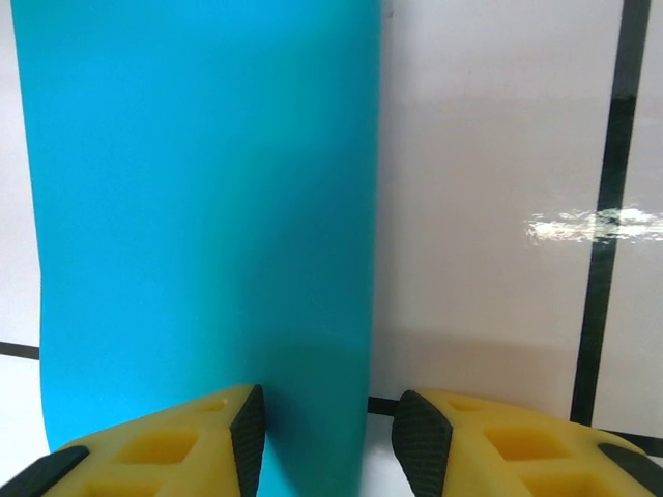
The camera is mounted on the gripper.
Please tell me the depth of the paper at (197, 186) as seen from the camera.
Maybe 8.5 cm.
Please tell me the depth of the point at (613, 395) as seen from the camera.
Maybe 7.6 cm.
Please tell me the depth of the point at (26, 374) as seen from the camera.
Maybe 11.5 cm.
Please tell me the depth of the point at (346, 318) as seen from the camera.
Maybe 8.1 cm.
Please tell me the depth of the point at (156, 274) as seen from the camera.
Maybe 9.4 cm.
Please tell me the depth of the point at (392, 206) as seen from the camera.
Maybe 8.0 cm.
